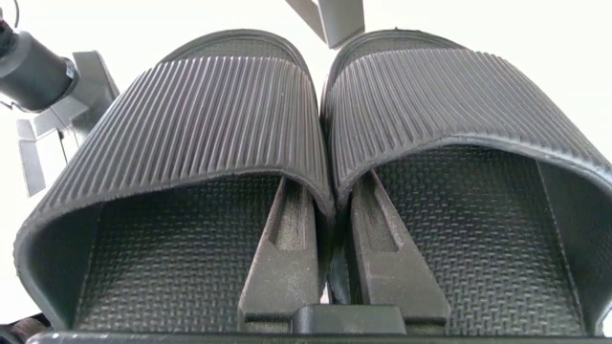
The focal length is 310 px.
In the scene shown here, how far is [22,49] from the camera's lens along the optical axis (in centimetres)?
115.3

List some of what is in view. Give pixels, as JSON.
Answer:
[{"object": "black slippers", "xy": [229, 105]}]
